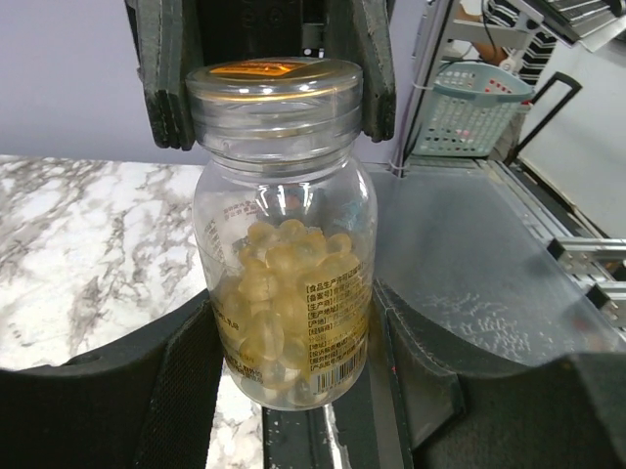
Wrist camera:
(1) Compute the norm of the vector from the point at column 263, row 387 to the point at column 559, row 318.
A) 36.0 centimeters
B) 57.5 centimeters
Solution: B
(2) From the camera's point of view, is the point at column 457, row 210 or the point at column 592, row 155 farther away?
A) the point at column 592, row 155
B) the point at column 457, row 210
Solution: A
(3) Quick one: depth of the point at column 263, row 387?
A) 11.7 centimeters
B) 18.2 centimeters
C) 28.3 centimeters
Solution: A
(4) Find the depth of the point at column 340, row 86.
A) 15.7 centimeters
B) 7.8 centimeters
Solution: B
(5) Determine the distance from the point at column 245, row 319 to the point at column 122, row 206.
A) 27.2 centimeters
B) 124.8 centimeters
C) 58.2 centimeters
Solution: C
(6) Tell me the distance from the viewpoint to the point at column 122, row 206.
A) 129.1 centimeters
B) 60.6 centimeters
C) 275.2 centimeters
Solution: B
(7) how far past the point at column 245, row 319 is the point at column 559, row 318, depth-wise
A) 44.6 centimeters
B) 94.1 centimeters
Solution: A
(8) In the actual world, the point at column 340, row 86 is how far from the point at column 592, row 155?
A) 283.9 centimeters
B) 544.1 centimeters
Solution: A
